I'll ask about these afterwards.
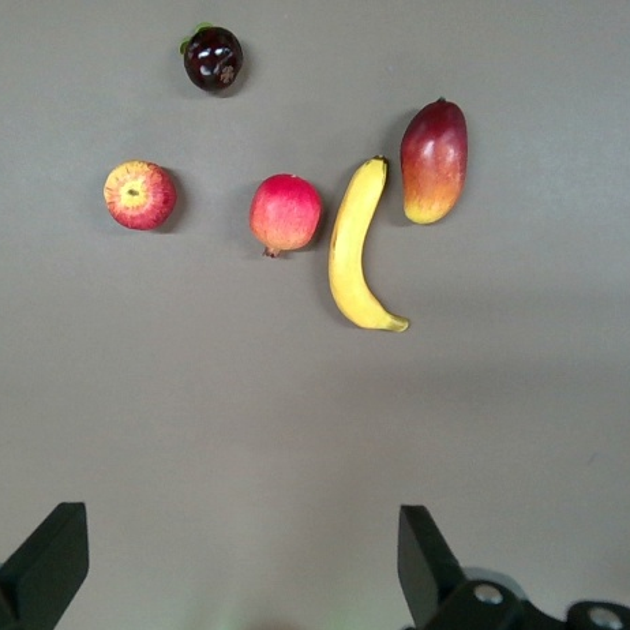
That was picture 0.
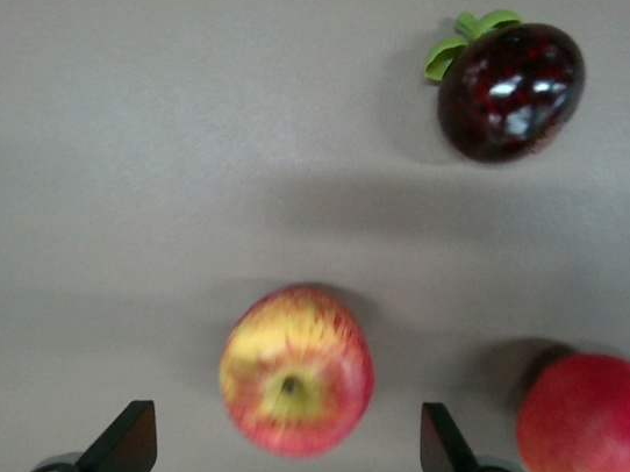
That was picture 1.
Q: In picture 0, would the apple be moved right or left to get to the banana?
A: right
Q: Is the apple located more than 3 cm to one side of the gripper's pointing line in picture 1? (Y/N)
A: N
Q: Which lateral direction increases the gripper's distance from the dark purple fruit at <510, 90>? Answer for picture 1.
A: left
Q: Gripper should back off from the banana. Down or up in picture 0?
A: down
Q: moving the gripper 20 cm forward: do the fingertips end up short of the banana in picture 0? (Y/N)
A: Y
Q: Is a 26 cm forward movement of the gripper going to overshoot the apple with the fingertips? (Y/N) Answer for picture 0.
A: N
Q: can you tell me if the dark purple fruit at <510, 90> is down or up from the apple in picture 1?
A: up
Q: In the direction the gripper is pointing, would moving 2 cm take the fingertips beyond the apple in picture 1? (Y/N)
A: N
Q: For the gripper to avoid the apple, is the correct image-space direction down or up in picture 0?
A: down
